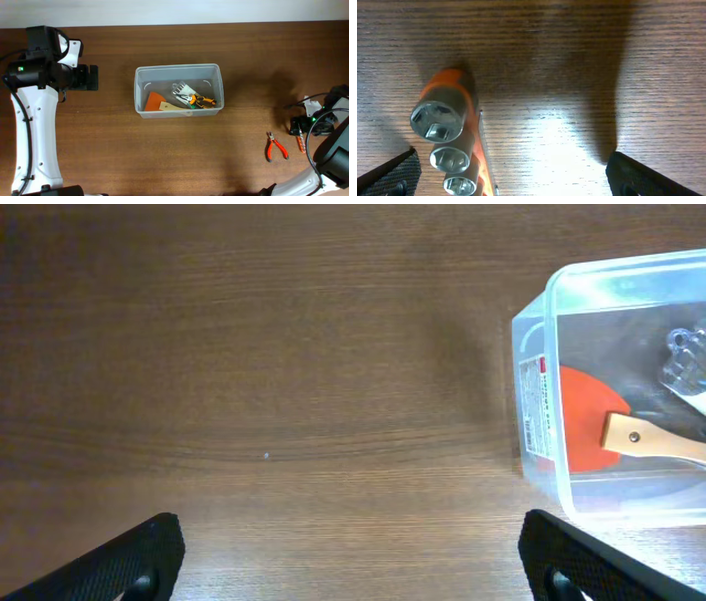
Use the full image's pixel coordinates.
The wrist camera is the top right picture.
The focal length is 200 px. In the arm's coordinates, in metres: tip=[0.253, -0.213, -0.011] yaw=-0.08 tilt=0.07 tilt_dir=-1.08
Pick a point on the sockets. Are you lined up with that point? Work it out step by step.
Sockets: pixel (449, 144)
Spot straight below the gripper: (509, 157)
Gap right in the image ≈ -0.020 m
Gap up in the image ≈ 0.029 m
Image right, in the arm's axes = (cos(yaw), sin(yaw)) = (cos(-0.08), sin(-0.08)) = (0.997, -0.080)
Image up, in the arm's axes = (-sin(yaw), cos(yaw)) = (0.080, 0.997)
Move = gap right × image right + gap up × image up = -0.020 × (0.997, -0.080) + 0.029 × (0.080, 0.997) = (-0.018, 0.031) m
Goal = tip + move = (0.253, -0.213) + (-0.018, 0.031) = (0.235, -0.182) m
Length of the move = √((-0.018)² + 0.031²) = 0.036 m
Lined up (within 0.02 m)? 0.036 ≥ 0.02, so no
